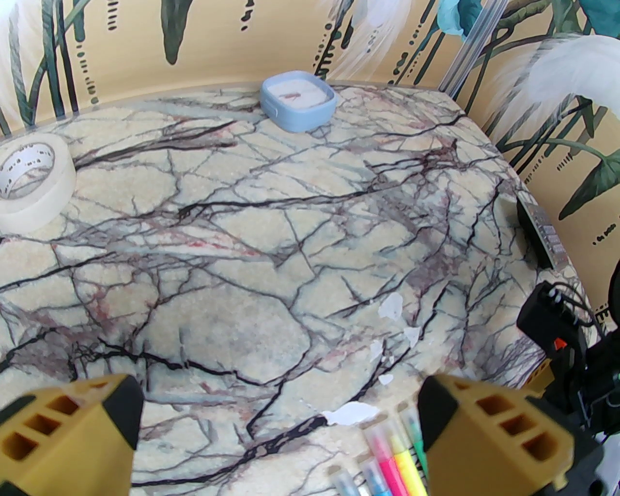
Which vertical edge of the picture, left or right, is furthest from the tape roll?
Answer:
right
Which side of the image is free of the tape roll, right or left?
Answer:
right
